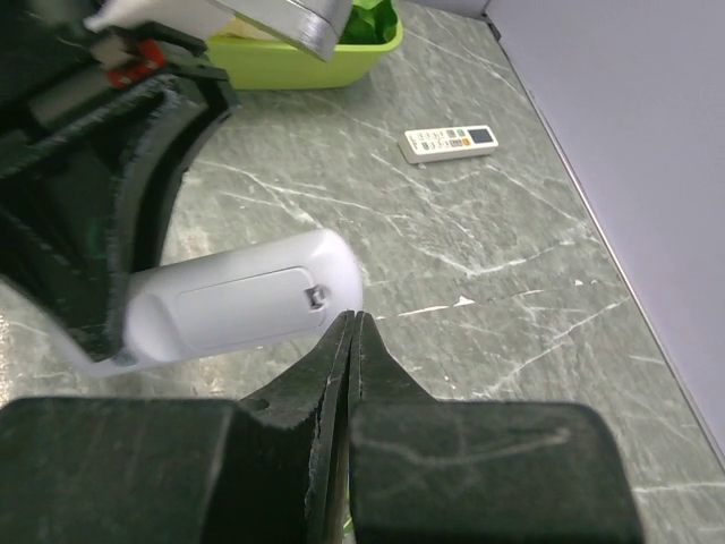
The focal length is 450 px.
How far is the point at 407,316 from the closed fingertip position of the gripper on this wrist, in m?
0.289

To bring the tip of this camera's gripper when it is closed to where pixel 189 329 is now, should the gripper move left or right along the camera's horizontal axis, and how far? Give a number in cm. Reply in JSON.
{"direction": "left", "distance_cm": 7.0}

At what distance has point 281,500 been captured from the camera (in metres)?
0.051

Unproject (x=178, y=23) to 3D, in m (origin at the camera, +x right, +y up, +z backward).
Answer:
(-0.062, 0.079, -0.142)

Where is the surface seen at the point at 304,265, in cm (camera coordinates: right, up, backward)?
(-2.6, 0.2, -17.7)

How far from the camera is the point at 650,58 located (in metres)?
0.587

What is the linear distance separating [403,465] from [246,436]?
1.5 centimetres

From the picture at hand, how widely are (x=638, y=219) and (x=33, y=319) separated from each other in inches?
27.34

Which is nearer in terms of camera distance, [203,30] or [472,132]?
[203,30]

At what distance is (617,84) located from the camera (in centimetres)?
62.9

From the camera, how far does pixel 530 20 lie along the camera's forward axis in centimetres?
74.6

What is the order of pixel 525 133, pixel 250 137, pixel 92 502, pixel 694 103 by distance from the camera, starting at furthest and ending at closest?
pixel 525 133 → pixel 694 103 → pixel 250 137 → pixel 92 502

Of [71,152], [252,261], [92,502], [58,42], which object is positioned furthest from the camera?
[252,261]

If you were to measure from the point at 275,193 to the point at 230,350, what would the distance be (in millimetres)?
264

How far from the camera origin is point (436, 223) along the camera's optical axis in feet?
1.668

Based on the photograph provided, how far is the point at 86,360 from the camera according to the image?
193 millimetres

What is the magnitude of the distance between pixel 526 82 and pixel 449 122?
9.85 inches

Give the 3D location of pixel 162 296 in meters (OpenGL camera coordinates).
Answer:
(-0.086, -0.011, -0.183)

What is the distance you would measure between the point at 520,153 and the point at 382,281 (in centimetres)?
34.4

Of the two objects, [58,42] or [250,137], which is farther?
[250,137]

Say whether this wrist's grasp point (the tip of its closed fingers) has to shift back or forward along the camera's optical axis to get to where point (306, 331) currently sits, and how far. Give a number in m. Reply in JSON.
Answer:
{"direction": "forward", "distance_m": 0.038}

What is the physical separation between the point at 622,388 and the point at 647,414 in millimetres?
43

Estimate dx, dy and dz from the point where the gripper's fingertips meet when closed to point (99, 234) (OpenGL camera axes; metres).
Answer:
(-0.094, 0.031, -0.012)

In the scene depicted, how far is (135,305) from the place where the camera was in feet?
0.607

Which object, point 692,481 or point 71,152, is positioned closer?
point 71,152

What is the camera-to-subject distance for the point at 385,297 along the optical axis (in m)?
0.434

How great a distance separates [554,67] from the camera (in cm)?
71.6
